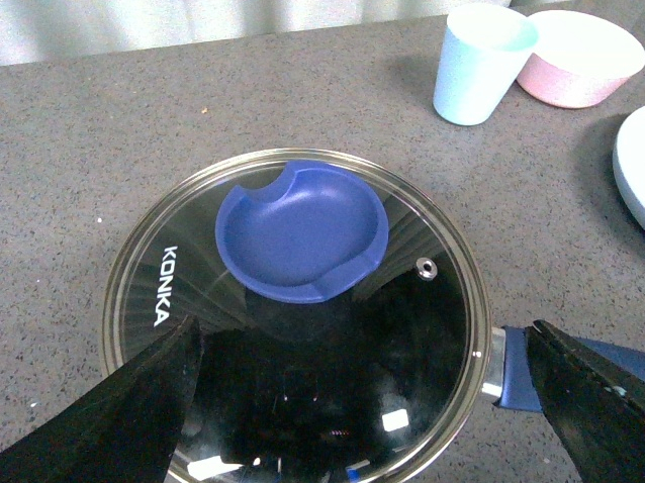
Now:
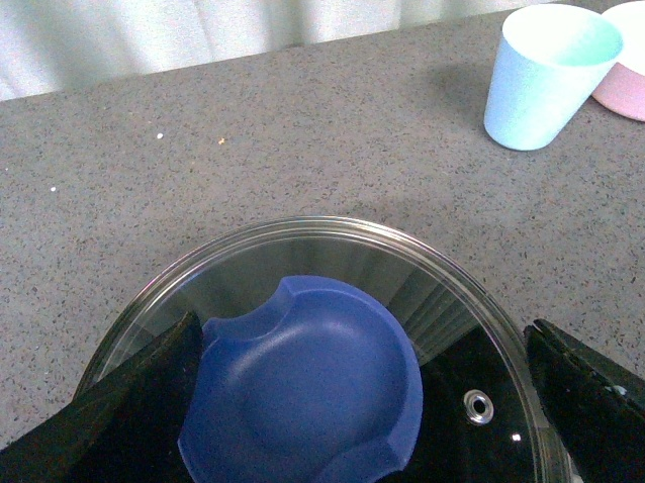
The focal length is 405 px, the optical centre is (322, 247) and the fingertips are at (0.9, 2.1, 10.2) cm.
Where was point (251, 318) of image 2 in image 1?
[265, 189]
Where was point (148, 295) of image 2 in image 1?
[166, 202]
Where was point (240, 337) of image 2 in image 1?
[258, 200]
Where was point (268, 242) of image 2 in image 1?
[263, 168]
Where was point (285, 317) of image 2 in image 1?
[290, 187]
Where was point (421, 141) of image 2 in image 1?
[380, 116]
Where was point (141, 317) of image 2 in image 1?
[162, 217]
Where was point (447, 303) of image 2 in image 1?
[402, 214]
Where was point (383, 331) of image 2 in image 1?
[361, 194]
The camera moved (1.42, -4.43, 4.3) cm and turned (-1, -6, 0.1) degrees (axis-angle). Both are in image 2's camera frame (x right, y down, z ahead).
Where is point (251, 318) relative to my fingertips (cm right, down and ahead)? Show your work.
Match in image 1: (265, 189)
Lens distortion: small
With the camera's turn undone = (265, 189) rotated by (1, 6, -0.1) degrees = (308, 182)
Parallax in y = 182 - 318 = -136 px
Pixels from centre = 182 - 247 = -65 px
Depth = (focal length * move down - pixels from centre * move ahead) / parallax = (405 * (-4.43) - (-65) * 4.3) / (-136) = (-1794.15 - (-279.5)) / (-136) = -1514.65 / (-136) = 11.1 cm
Right of the camera = (x - centre x) * depth / focal length = (251 - 322) * 11.1 / 405 = -1.9 cm
Down from the camera = (y - centre y) * depth / focal length = (318 - 247) * 11.1 / 405 = 1.9 cm
From the fingertips = (right, down, depth) - fingertips = (-1.9, 1.9, 11.1) - (0.9, 2.1, 10.2) = (-2.8, -0.2, 0.9) cm
Between the fingers? maybe
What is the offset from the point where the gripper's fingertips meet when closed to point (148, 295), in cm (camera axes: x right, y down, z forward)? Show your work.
Match in image 1: (166, 202)
Lens distortion: small
With the camera's turn undone = (166, 202) rotated by (1, 6, -0.1) degrees = (213, 197)
Parallax in y = 197 - 295 = -98 px
Pixels from centre = 197 - 247 = -50 px
Depth = (focal length * move down - pixels from centre * move ahead) / parallax = (405 * (-4.43) - (-50) * 4.3) / (-98) = (-1794.15 - (-215)) / (-98) = -1579.15 / (-98) = 16.1 cm
Right of the camera = (x - centre x) * depth / focal length = (148 - 322) * 16.1 / 405 = -6.9 cm
Down from the camera = (y - centre y) * depth / focal length = (295 - 247) * 16.1 / 405 = 1.9 cm
From the fingertips = (right, down, depth) - fingertips = (-6.9, 1.9, 16.1) - (0.9, 2.1, 10.2) = (-7.8, -0.2, 5.9) cm
Between the fingers? no
